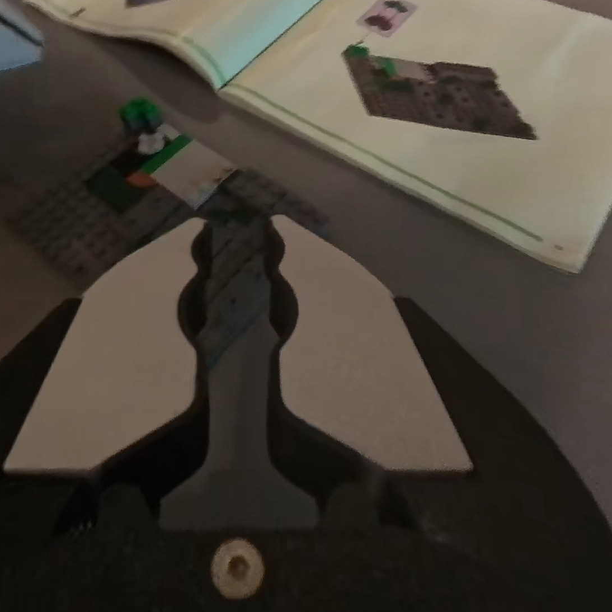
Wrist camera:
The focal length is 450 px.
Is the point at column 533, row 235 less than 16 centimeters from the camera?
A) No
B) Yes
A)
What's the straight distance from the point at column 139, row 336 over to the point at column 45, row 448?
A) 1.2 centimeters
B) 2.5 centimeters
B)
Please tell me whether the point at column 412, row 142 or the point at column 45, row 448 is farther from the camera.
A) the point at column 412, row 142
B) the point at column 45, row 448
A)
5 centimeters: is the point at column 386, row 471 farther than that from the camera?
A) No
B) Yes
B)
